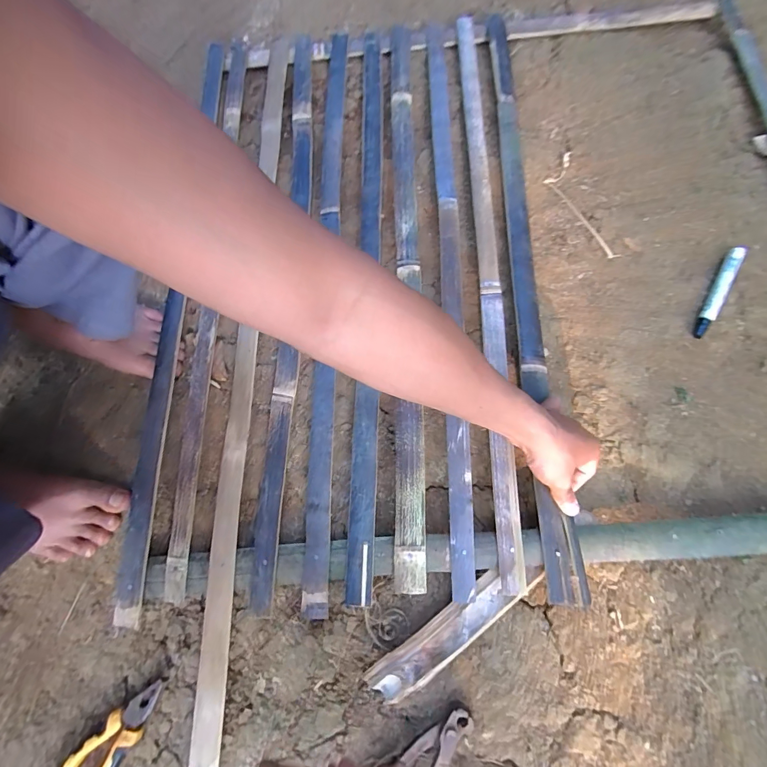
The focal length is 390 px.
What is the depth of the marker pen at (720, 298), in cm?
52.0
